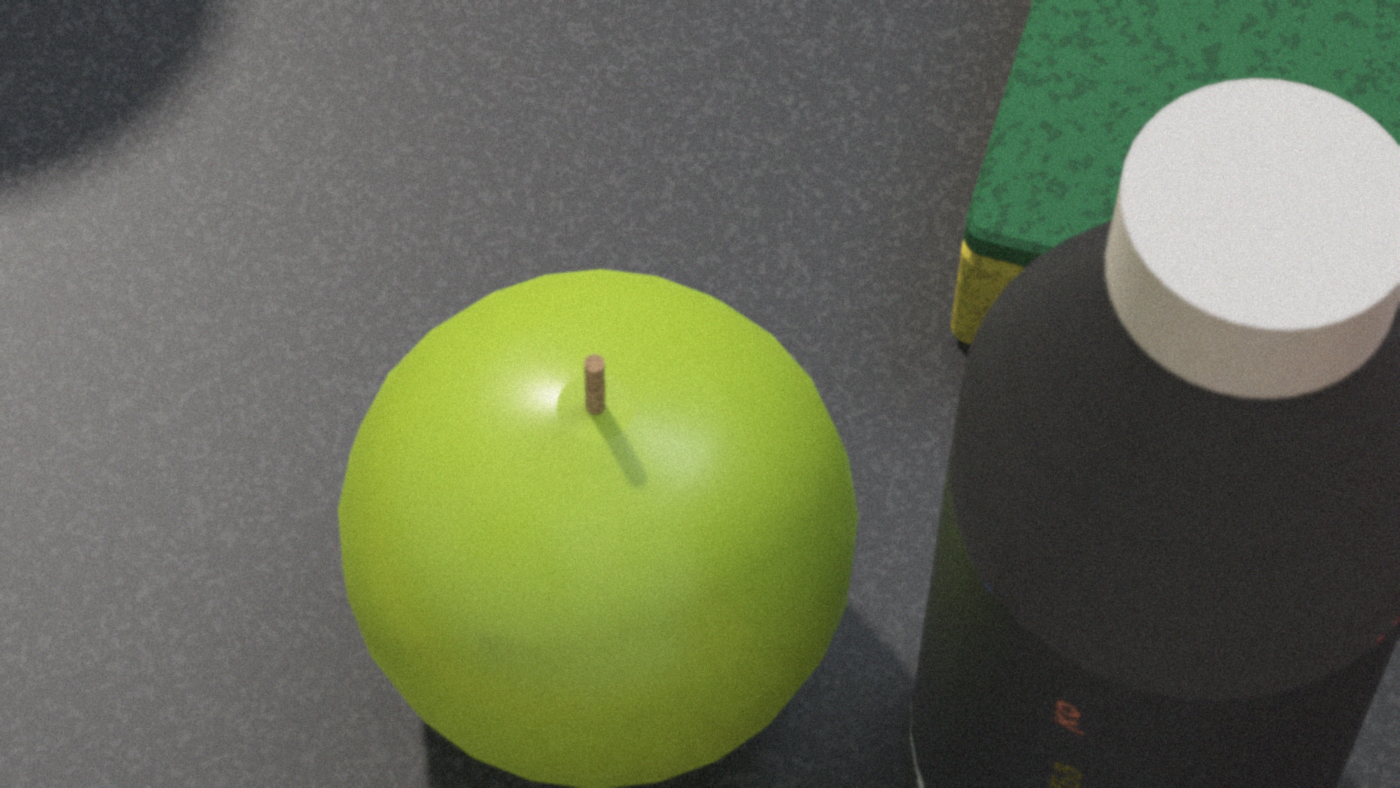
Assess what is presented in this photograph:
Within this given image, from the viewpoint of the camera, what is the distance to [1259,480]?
13.75 inches

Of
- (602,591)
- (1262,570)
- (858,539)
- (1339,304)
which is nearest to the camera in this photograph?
(1339,304)

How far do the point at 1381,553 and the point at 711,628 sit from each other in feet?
0.293

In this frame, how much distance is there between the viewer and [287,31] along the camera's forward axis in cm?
52.0

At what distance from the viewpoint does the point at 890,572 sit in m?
0.473

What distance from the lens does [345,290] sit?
1.627 feet

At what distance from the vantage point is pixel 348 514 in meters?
0.430

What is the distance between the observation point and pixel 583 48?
519mm

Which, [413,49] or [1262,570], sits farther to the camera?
[413,49]

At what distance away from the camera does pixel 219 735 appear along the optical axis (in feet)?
1.506

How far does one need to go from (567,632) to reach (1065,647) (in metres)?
0.068

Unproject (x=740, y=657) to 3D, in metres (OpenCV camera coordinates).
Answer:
(0.005, 0.032, 0.417)

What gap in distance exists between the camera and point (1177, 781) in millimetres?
390

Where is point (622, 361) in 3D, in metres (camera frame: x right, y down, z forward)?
(-0.010, -0.004, 0.419)

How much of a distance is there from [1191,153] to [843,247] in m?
0.163

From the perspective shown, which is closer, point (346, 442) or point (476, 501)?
point (476, 501)

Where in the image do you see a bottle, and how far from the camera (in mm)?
[1180, 472], 350 mm

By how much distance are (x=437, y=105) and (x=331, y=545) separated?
76 millimetres
